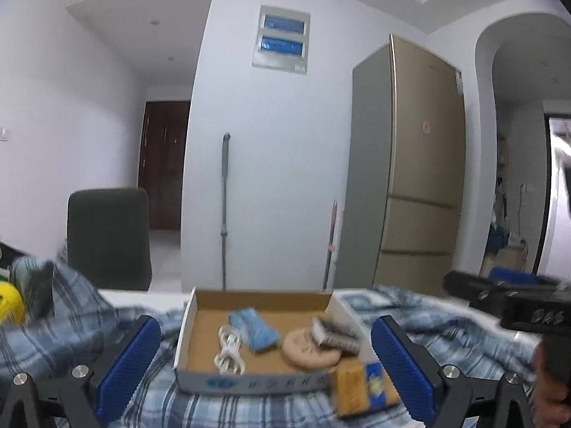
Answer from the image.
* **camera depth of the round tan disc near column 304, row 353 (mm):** 305
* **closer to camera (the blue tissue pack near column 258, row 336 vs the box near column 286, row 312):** blue tissue pack
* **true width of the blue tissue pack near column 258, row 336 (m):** 0.041
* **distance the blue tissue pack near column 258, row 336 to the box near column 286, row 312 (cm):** 11.6
